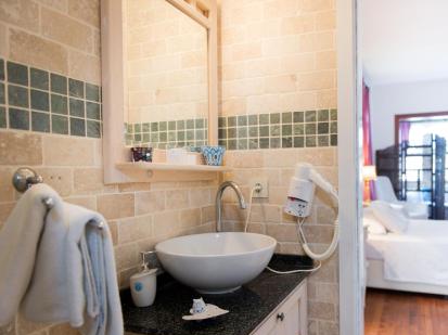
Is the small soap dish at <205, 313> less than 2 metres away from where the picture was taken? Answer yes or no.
yes
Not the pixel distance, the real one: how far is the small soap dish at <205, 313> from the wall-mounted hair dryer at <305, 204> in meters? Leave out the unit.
0.7
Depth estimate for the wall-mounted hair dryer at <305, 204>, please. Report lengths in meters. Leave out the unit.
1.9
